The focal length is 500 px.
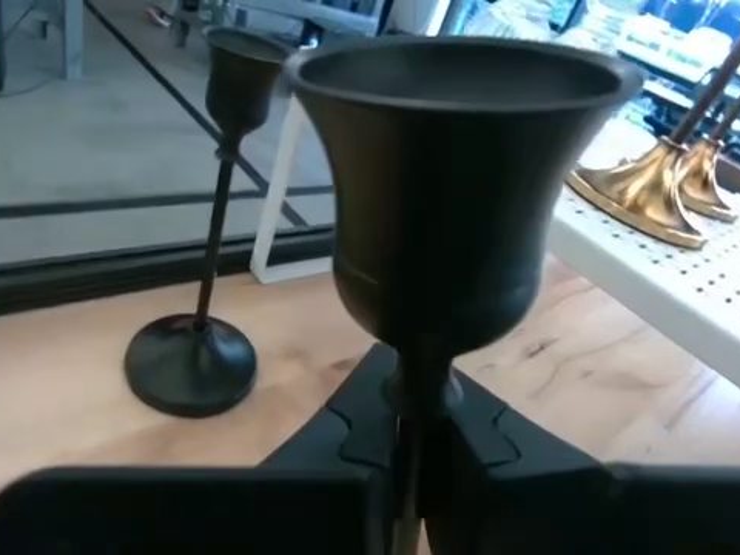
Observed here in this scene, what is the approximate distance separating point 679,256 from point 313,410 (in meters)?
0.195

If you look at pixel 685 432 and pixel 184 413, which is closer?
pixel 184 413

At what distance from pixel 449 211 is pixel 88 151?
2414mm

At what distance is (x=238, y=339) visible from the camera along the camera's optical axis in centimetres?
28.9

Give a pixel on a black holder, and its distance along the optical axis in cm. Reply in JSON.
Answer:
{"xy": [454, 232], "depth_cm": 6.4}

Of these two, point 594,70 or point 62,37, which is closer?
point 594,70

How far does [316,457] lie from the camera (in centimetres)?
6.0

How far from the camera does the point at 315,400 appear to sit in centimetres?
29.0

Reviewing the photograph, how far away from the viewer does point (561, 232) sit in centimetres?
18.7

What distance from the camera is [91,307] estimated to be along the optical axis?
28.3 centimetres

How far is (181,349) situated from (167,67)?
3.425m

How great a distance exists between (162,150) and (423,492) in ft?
8.195

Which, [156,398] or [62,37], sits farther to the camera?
[62,37]

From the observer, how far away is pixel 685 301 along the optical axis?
6.51 inches

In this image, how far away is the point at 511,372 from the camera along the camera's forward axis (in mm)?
369

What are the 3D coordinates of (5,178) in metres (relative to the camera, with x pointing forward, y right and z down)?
(1.761, -1.325, -0.361)

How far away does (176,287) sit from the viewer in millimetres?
320

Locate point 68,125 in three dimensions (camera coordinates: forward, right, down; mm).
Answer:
(2207, -1364, -686)
